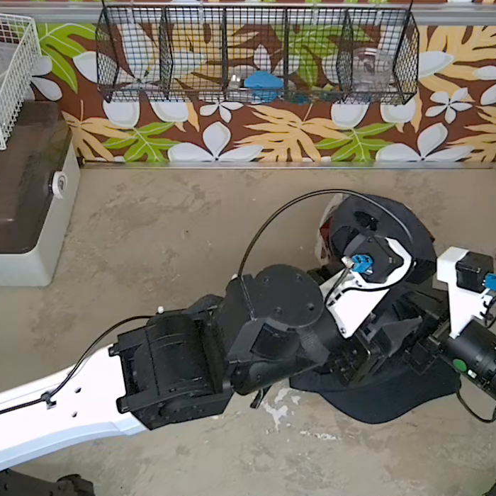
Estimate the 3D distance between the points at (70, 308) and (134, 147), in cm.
42.7
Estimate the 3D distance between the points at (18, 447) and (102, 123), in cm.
88.6
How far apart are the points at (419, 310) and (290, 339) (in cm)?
25.2
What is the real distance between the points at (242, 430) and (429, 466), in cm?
30.2
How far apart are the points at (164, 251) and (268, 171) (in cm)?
32.3
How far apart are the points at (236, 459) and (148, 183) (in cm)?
63.4
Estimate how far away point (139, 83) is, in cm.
110.5
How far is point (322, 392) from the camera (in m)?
0.707
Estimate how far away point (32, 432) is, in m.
0.399
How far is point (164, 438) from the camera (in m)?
0.852
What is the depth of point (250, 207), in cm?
116.7
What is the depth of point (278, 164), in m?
1.278
